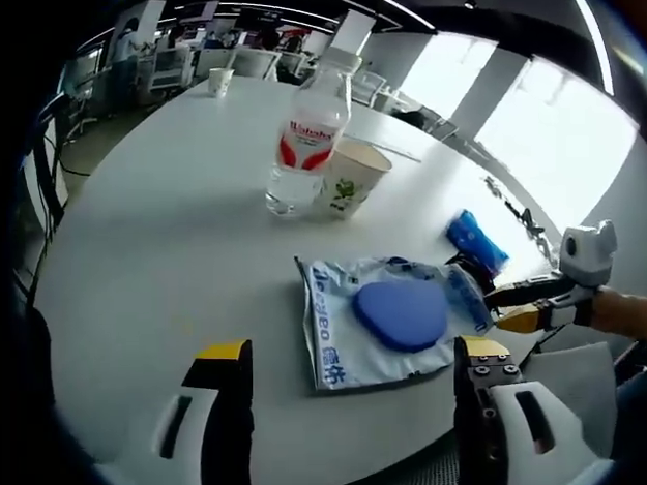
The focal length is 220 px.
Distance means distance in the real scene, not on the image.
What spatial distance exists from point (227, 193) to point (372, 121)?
0.690 meters

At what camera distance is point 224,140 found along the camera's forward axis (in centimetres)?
30.7

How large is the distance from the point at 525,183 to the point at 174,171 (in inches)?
109.37

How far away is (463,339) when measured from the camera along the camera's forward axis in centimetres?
9.0

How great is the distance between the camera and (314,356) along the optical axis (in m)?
0.139

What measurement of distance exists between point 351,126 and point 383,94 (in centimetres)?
295.4

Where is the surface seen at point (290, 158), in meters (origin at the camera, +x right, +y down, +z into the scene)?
(-0.030, -0.073, 0.180)

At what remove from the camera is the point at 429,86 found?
2.701 m

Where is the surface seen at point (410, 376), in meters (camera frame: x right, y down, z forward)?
(0.067, 0.108, 0.142)

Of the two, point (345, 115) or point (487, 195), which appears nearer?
point (345, 115)

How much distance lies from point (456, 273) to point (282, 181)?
0.750 feet

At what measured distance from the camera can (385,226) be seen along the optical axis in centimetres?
28.6

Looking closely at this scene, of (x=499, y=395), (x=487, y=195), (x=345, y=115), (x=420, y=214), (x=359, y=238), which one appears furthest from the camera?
(x=487, y=195)

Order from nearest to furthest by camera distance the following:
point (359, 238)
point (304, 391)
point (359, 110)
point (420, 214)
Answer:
point (304, 391), point (359, 238), point (420, 214), point (359, 110)

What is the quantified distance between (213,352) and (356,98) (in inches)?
134.17

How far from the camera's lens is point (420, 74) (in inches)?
109.50

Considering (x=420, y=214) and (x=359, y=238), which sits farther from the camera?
(x=420, y=214)

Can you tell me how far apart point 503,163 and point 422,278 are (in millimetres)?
2646

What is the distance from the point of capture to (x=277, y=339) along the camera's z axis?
0.487 feet

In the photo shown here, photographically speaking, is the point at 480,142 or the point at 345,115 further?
the point at 480,142

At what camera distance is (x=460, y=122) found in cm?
225.2

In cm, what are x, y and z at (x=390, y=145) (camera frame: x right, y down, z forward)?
(18.9, -28.4, 56.9)

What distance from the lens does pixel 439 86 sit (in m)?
2.521
